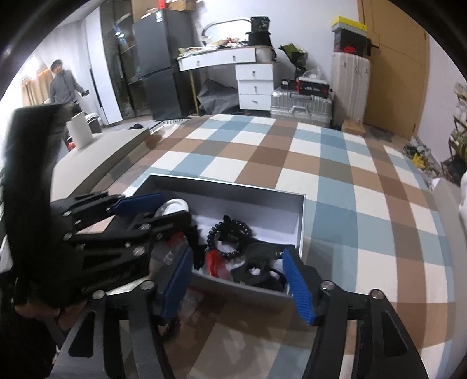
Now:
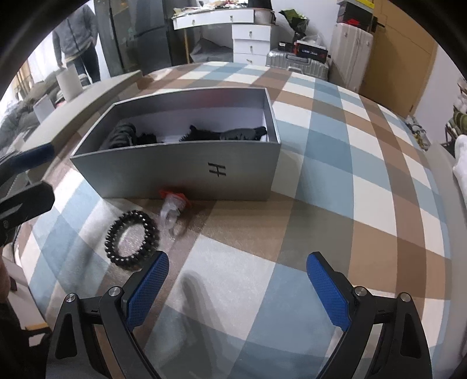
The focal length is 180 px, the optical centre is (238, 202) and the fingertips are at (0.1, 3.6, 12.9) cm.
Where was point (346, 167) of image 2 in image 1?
[352, 242]
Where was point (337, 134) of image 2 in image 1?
[344, 201]
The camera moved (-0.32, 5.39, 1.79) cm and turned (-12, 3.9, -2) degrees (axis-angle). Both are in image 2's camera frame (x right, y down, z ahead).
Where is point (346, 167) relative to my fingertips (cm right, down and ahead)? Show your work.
Match in image 1: (352, 242)
Lens distortion: too large to triangulate
Depth by eye ≈ 18.4 cm
Right of the camera ≈ 12.9 cm
Down from the camera ≈ -4.2 cm
From the fingertips = (right, down, depth) - fingertips = (12.9, -4.2, 18.4) - (0.1, 3.6, 12.9) = (12.8, -7.8, 5.5) cm
Between the fingers? no
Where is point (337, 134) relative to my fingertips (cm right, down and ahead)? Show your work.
Match in image 1: (344, 201)
Lens distortion: too large to triangulate
Depth by eye ≈ 22.1 cm
Right of the camera ≈ 14.5 cm
Down from the camera ≈ -10.0 cm
From the fingertips = (right, down, depth) - fingertips = (14.5, -10.0, 22.1) - (0.1, 3.6, 12.9) = (14.4, -13.6, 9.2) cm
Between the fingers? no
